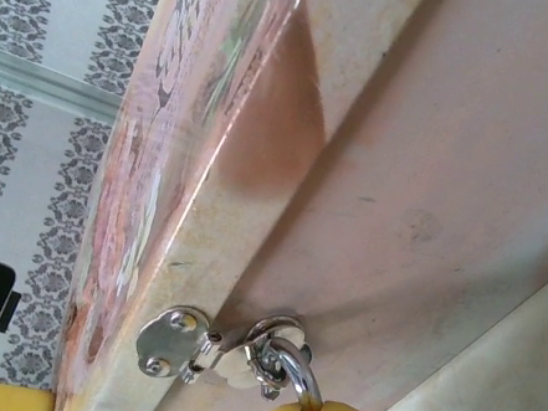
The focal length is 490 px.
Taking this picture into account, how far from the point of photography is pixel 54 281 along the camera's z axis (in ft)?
2.428

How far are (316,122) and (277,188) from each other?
12 millimetres

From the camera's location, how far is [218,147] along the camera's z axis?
0.069m

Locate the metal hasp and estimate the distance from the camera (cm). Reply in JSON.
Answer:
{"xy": [172, 342], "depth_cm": 9.1}

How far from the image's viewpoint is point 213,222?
7.7 cm

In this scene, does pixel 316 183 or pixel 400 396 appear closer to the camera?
pixel 316 183

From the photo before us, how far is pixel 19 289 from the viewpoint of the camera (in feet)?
2.352

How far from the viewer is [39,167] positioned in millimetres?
783

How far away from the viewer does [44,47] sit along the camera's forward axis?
759 mm

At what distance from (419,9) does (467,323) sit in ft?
0.268

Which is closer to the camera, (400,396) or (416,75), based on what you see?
(416,75)

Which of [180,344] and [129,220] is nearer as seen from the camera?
[180,344]

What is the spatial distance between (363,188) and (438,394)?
0.078m

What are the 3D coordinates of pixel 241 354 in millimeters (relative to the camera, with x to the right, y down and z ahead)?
(-7, 31, 101)

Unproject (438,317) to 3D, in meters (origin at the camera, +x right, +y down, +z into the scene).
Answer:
(0.039, 0.026, 0.111)

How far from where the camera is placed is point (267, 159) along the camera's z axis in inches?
2.78

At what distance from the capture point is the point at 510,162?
0.266 feet
